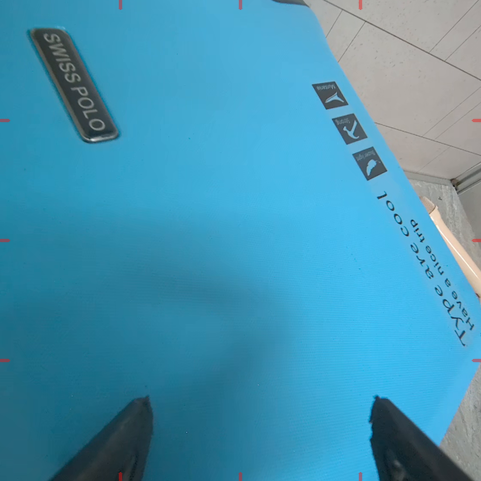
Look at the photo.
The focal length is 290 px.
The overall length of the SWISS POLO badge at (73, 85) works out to 6 centimetres.
